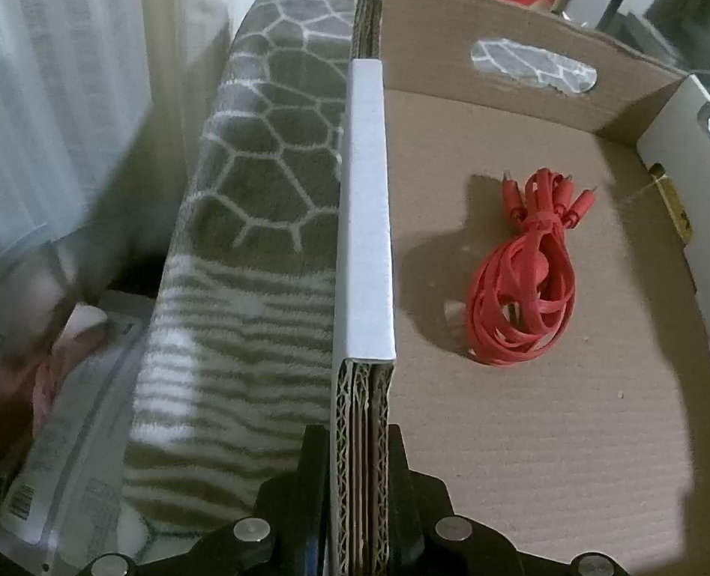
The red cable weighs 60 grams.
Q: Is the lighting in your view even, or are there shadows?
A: Uneven, with noticeable shadows
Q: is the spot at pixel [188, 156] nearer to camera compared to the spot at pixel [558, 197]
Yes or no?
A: No.
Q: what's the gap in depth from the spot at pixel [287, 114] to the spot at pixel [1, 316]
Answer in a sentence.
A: The spot at pixel [1, 316] sits 10.7 cm further back.
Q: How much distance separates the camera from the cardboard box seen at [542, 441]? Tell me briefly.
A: 13.7 cm from the camera.
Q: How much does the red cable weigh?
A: 60 grams
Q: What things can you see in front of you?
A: I can see a cardboard box, a bundled red cable, a patterned fabric, a pale curtain-like cloth, a plastic package and black gripper fingers.
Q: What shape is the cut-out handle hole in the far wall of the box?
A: It is a long oval with rounded ends.
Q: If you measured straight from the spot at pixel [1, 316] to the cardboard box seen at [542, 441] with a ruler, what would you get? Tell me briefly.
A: Roughly 40.1 cm in a straight line.
